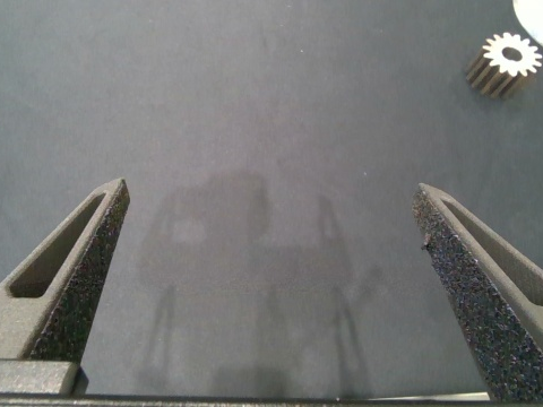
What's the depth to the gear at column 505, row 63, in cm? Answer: ~27.2 cm
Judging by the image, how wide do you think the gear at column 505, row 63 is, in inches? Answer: ~1.6 in
